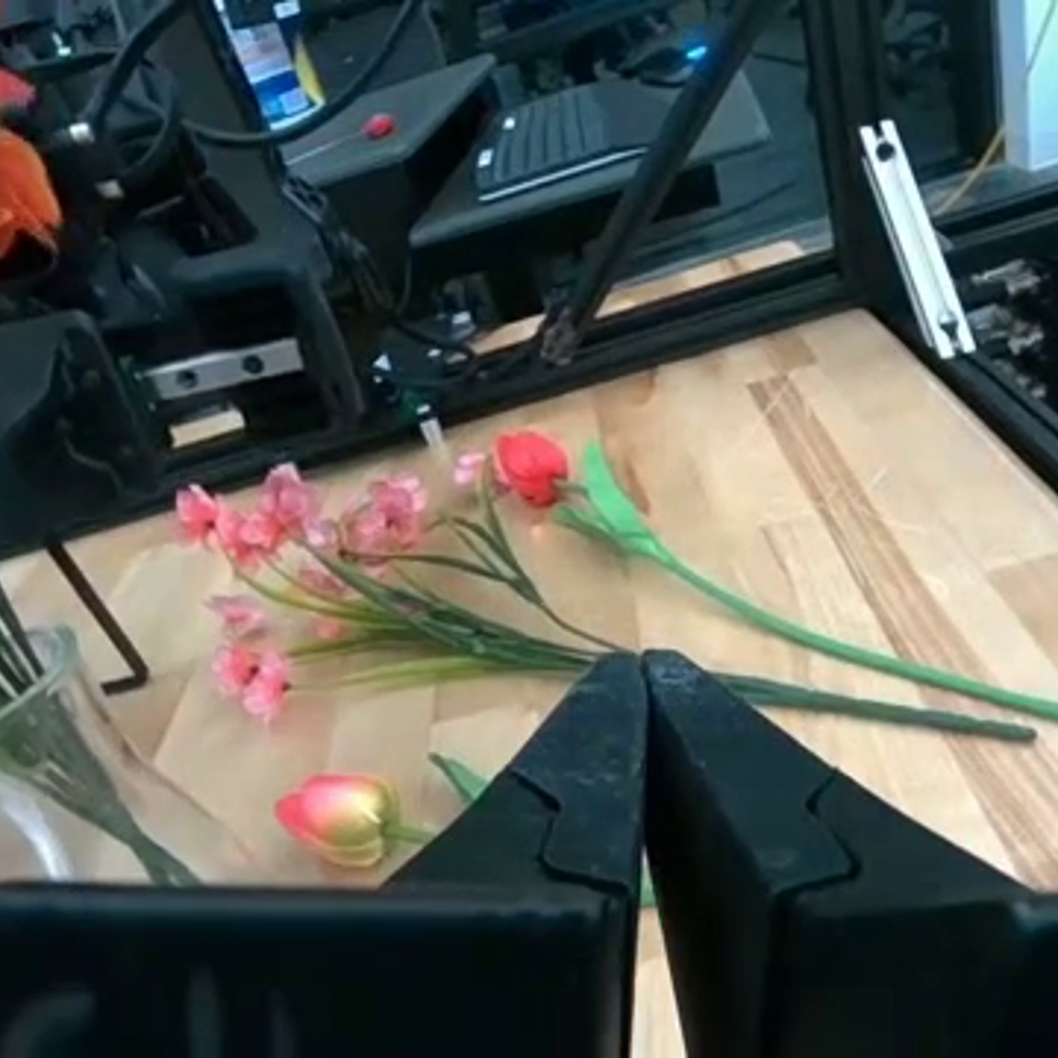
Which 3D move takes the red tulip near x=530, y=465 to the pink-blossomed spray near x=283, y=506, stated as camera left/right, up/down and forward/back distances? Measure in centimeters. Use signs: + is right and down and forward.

[-12.4, +2.4, -4.9]

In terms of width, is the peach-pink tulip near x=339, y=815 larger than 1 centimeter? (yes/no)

Yes.

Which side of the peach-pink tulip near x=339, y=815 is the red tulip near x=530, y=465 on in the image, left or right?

right

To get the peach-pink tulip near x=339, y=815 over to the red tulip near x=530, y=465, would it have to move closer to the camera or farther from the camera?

farther

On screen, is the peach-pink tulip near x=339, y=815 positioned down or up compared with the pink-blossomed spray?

down

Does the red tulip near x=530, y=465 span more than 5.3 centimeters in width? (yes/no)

No.

